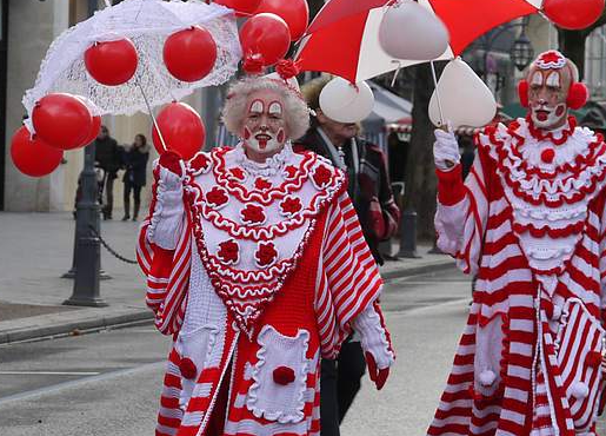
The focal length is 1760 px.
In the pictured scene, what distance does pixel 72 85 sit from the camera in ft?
20.4

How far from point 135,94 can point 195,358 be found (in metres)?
1.21

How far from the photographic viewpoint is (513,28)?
55496 millimetres

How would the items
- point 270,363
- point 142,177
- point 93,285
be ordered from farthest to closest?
point 142,177, point 93,285, point 270,363

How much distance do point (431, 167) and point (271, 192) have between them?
2338 centimetres

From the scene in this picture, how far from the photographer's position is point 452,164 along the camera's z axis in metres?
6.30

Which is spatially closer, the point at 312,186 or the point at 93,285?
the point at 312,186

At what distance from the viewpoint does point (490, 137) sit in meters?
6.65

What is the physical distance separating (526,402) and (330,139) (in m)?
1.71

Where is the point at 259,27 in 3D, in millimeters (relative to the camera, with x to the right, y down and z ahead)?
(-146, -639, 5930)

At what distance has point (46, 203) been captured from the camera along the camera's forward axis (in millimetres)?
34562

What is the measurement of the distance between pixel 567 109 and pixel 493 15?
569 mm

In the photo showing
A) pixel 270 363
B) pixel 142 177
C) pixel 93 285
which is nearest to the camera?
pixel 270 363

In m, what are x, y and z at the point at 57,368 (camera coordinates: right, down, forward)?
(-1.74, 1.06, 12.44)

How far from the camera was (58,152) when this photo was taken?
6.10m

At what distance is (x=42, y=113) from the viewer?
19.5ft

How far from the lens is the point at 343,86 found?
7.22 meters

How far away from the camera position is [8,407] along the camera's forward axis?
1030 cm

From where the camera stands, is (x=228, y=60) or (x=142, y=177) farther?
(x=142, y=177)

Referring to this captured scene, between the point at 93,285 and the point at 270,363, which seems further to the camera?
the point at 93,285

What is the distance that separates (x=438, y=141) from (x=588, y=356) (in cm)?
96

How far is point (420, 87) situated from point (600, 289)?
75.1 ft

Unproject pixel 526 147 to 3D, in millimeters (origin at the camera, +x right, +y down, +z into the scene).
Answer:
(836, -262, 6583)
